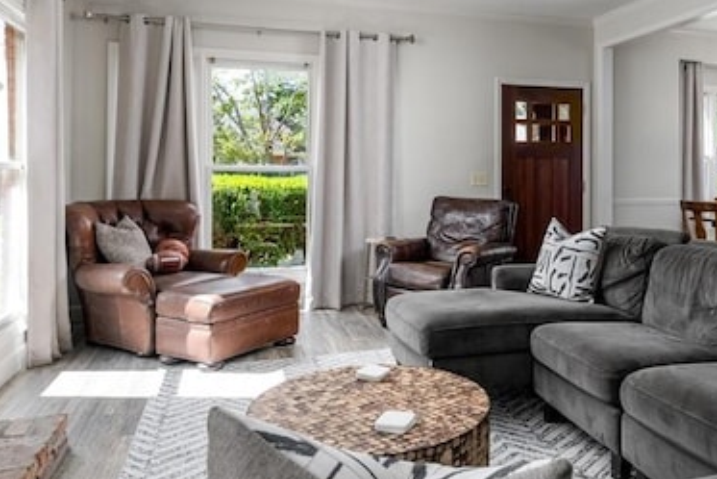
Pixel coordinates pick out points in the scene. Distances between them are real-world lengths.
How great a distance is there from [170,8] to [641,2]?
13.1 feet

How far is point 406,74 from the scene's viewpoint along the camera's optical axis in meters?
5.90

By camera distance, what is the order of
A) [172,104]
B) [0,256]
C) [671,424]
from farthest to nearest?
[172,104]
[0,256]
[671,424]

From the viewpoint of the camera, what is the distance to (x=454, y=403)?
85.7 inches

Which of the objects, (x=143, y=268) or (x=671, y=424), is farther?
(x=143, y=268)

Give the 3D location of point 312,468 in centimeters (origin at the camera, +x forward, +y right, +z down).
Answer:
(73, -5, 25)

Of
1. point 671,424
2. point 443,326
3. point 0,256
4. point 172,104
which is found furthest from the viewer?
point 172,104

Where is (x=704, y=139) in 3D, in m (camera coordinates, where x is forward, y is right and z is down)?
(6.59, 3.73, -1.08)

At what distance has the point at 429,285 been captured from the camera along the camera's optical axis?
183 inches

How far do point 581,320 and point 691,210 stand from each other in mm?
2989

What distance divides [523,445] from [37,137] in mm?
3393

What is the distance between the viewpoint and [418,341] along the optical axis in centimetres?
321

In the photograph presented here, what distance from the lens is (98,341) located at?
4.67m

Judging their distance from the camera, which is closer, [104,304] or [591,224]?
[104,304]

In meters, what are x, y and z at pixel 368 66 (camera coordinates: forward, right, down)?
(5.74, 0.10, -1.52)

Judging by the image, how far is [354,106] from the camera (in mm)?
5705

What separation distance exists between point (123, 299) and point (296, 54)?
2.54 meters

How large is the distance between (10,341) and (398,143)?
3298mm

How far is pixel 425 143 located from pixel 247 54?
1721 mm

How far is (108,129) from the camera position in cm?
545

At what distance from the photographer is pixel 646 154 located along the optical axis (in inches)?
250

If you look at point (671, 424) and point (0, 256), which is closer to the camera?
point (671, 424)

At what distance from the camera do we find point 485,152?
6.10m
